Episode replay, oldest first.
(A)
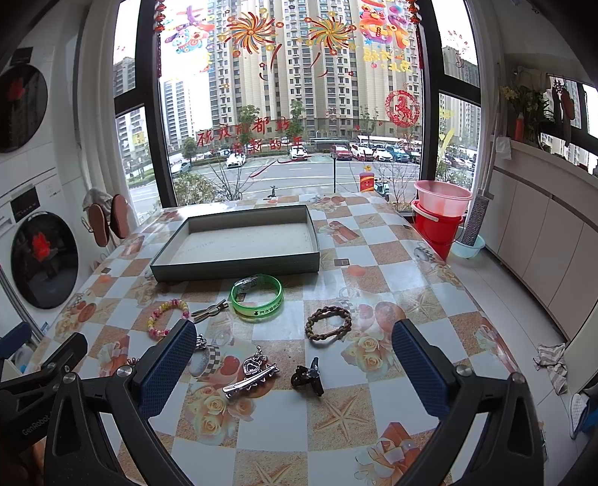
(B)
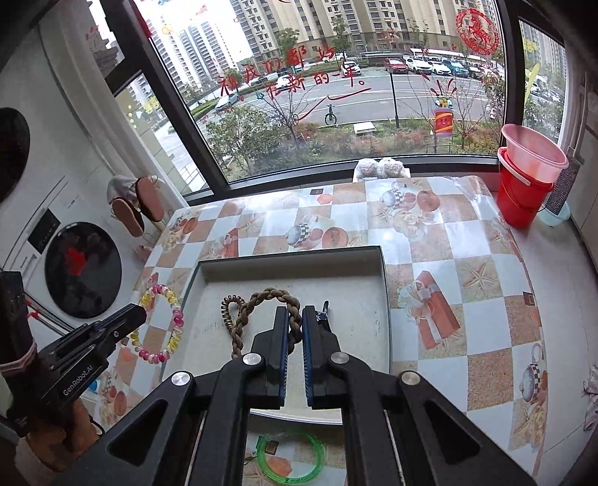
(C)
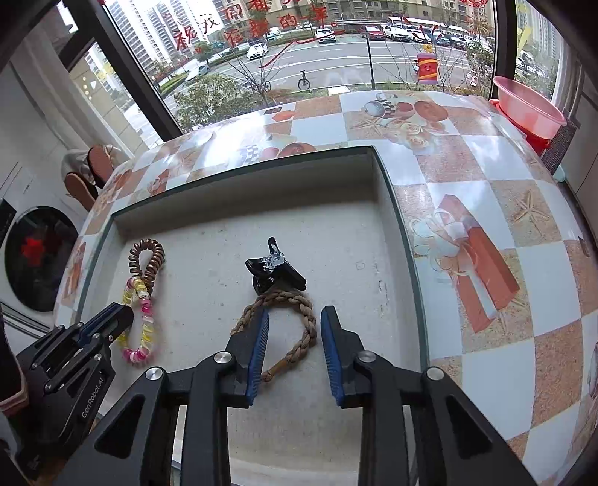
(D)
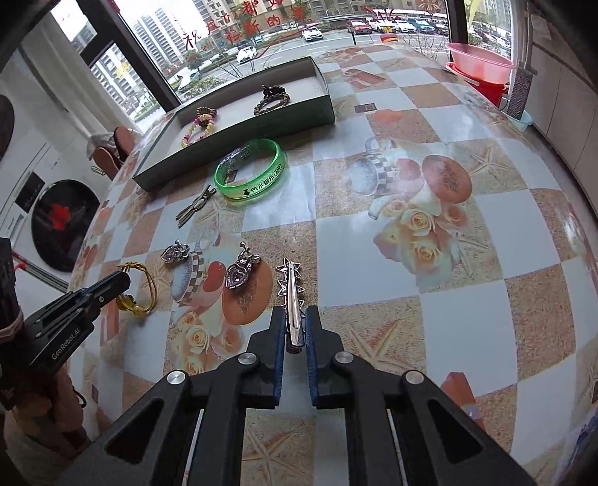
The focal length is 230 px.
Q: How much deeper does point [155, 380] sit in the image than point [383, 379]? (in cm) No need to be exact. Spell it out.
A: Seven centimetres.
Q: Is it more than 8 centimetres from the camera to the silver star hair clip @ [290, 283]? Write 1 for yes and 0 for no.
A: 1
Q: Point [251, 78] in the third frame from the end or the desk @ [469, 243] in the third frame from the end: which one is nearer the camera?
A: The desk @ [469, 243] in the third frame from the end.
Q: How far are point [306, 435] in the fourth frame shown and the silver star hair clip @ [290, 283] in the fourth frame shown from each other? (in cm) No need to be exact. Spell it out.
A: Ten centimetres.
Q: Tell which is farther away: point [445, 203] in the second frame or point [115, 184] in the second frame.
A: Point [115, 184] in the second frame.
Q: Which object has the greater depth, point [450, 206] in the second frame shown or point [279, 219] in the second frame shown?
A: Point [279, 219] in the second frame shown.
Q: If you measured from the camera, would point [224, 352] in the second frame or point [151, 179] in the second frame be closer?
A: Point [224, 352] in the second frame.
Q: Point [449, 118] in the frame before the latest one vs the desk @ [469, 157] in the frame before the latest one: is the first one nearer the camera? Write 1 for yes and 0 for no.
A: 0
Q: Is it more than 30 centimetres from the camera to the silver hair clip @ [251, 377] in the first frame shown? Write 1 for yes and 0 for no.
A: 0
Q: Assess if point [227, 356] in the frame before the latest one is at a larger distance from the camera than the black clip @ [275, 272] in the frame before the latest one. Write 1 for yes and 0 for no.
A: 0
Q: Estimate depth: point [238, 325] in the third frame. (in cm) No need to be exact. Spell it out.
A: Thirteen centimetres.
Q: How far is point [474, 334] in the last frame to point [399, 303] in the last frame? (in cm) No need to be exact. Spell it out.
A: Five centimetres.
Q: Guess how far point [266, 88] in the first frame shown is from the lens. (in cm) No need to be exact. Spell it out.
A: One hundred eleven centimetres.
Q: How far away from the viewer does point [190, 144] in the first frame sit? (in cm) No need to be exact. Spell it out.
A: One hundred twenty-three centimetres.
